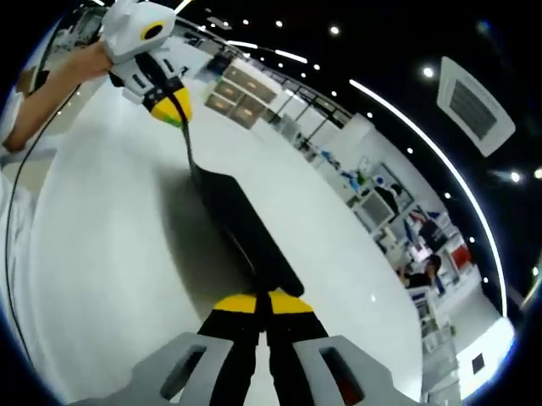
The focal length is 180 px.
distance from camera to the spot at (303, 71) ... 15 feet
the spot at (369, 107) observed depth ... 12 feet
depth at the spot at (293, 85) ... 17 feet
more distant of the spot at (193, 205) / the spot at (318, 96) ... The spot at (318, 96)
